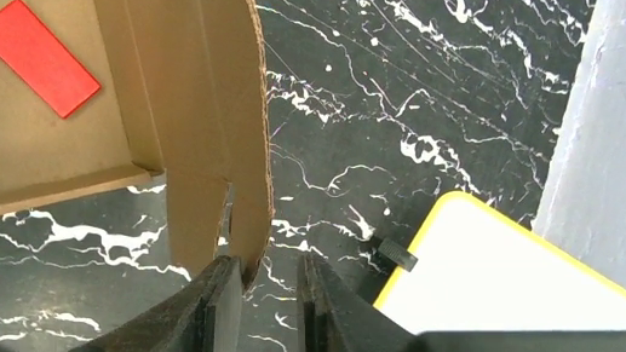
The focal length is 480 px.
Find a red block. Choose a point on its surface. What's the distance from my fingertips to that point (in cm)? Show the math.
Where the fingertips would meet: pixel (265, 265), depth ~ 14.9 cm
Red block: pixel (17, 36), depth ~ 24.2 cm
Ahead = object depth - fingertip depth = 24.2 - 14.9 = 9.3 cm
Right of the fingertips ~ -13.3 cm
Down from the fingertips ~ -10.7 cm
Straight-line distance = sqrt(ahead**2 + right**2 + down**2) = sqrt(9.3**2 + (-13.3)**2 + (-10.7)**2) = 19.4 cm
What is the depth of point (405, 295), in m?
0.369
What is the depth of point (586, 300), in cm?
37.1
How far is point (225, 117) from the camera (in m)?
0.158
